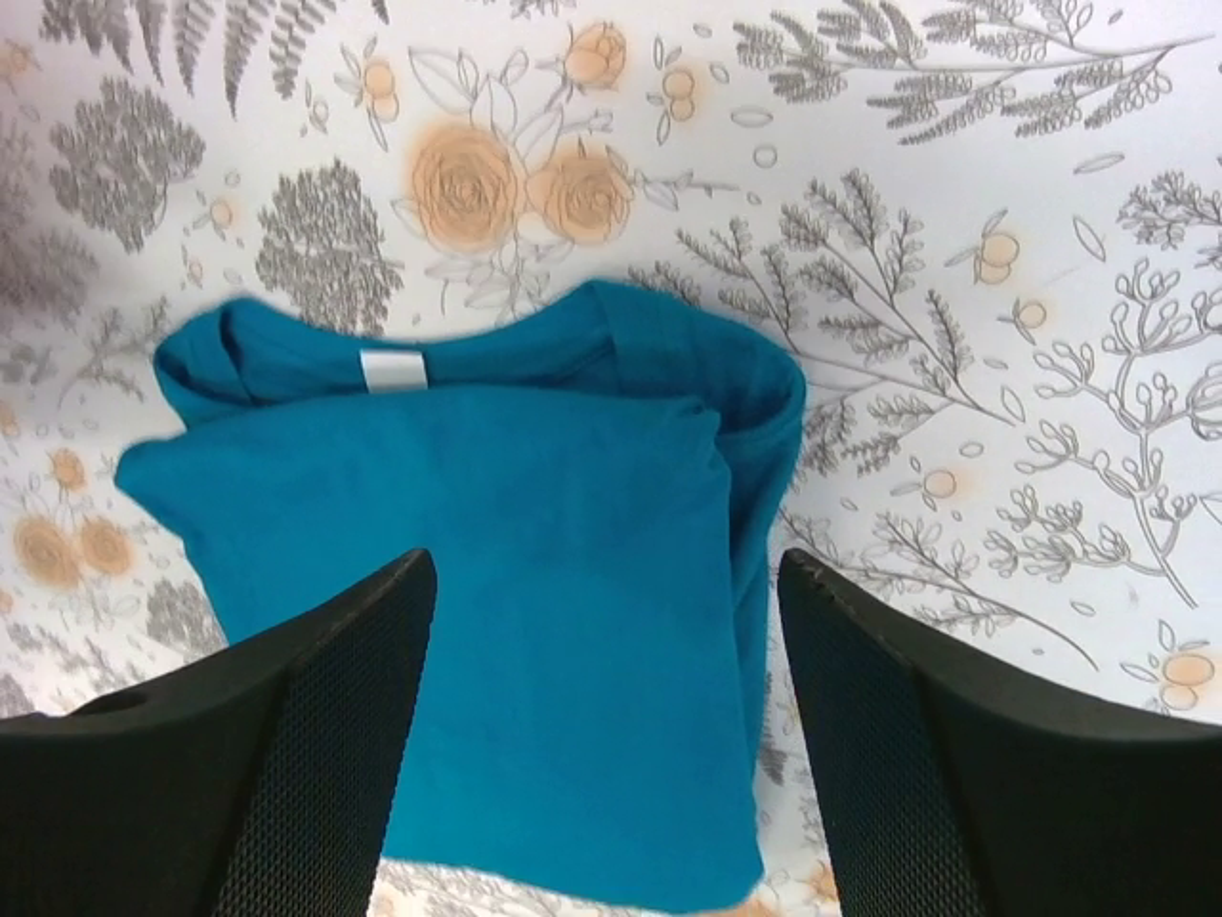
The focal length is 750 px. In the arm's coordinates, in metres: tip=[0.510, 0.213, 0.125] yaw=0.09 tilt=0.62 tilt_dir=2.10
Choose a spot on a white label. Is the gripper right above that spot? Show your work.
White label: at (392, 371)
Spot straight below the gripper: (676, 467)
Error right in the picture ≈ -0.110 m
Error up in the picture ≈ 0.014 m
Picture right, in the arm's axes = (cos(yaw), sin(yaw)) = (cos(0.09), sin(0.09)) = (0.996, 0.090)
Picture up, in the arm's axes = (-sin(yaw), cos(yaw)) = (-0.090, 0.996)
Move = error right × picture right + error up × picture up = -0.110 × (0.996, 0.090) + 0.014 × (-0.090, 0.996) = (-0.111, 0.004) m
Target = tip + move = (0.510, 0.213) + (-0.111, 0.004) = (0.399, 0.217) m
Distance to move = √((-0.111)² + 0.004²) = 0.111 m
Lined up (within 0.02 m)? 0.111 ≥ 0.02, so no
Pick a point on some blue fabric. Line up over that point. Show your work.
Blue fabric: at (592, 459)
Spot straight below the gripper: (676, 467)
Error right in the picture ≈ -0.025 m
Error up in the picture ≈ -0.001 m
Picture right, in the arm's axes = (cos(yaw), sin(yaw)) = (cos(0.09), sin(0.09)) = (0.996, 0.090)
Picture up, in the arm's axes = (-sin(yaw), cos(yaw)) = (-0.090, 0.996)
Move = error right × picture right + error up × picture up = -0.025 × (0.996, 0.090) + (-0.001) × (-0.090, 0.996) = (-0.025, -0.003) m
Target = tip + move = (0.510, 0.213) + (-0.025, -0.003) = (0.485, 0.210) m
Distance to move = √((-0.025)² + (-0.003)²) = 0.025 m
Lined up before moving (within 0.02 m)? 0.025 ≥ 0.02, so no
